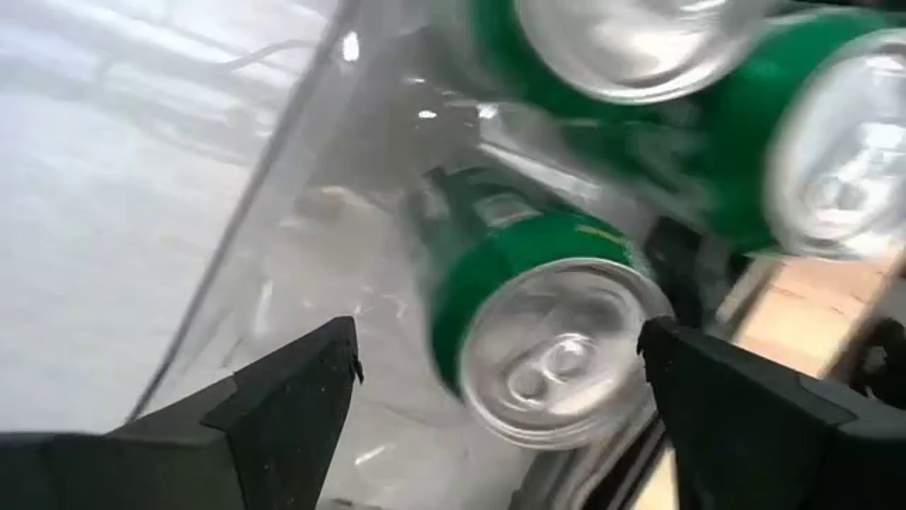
Vertical direction from the gripper's centerline to the silver lid at (835, 204) in wrist view: up
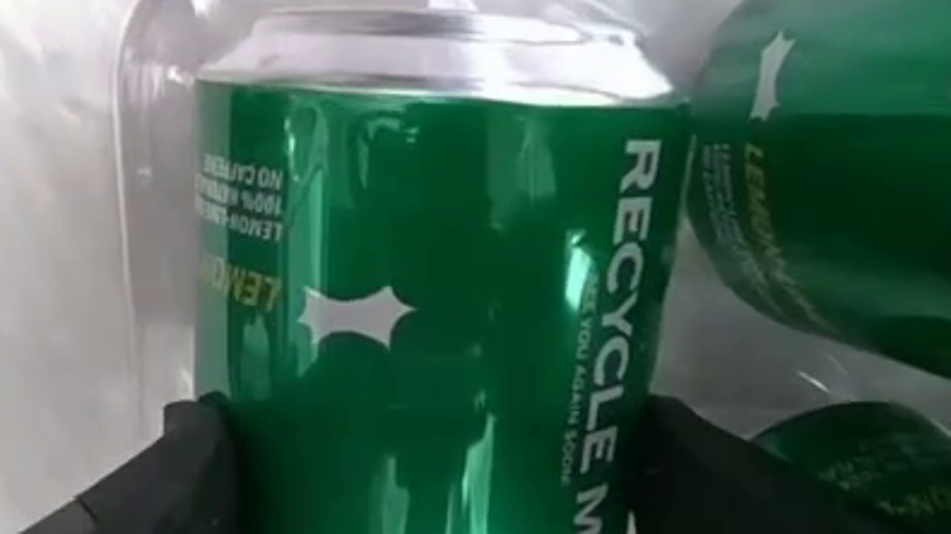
Vertical direction from the gripper's centerline to the green soda can at (436, 210) in wrist view: up
